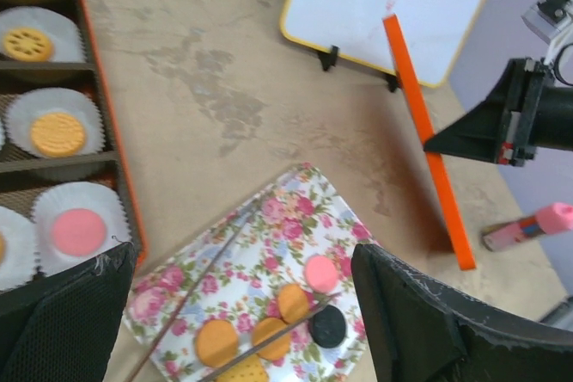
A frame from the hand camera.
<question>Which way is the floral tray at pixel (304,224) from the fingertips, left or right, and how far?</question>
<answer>right 0.050 m</answer>
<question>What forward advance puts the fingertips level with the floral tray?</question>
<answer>roughly 0.198 m</answer>
